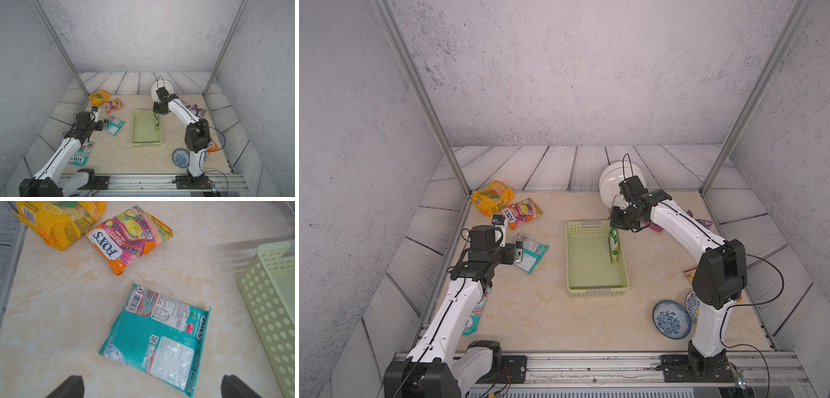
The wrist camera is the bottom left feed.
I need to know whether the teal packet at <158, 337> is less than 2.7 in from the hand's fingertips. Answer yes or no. no
